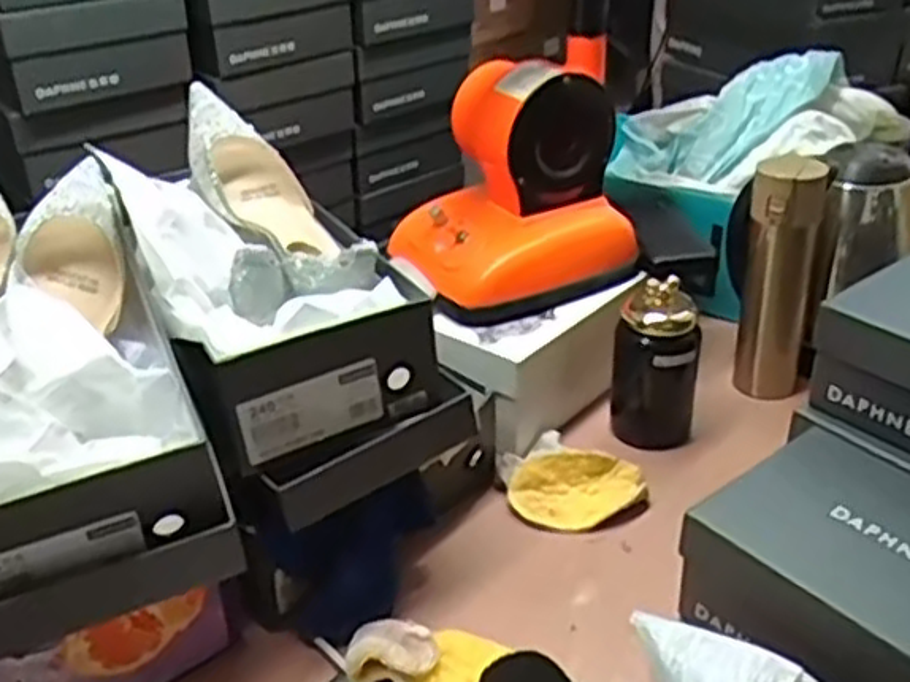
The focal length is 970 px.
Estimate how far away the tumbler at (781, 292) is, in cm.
94.7
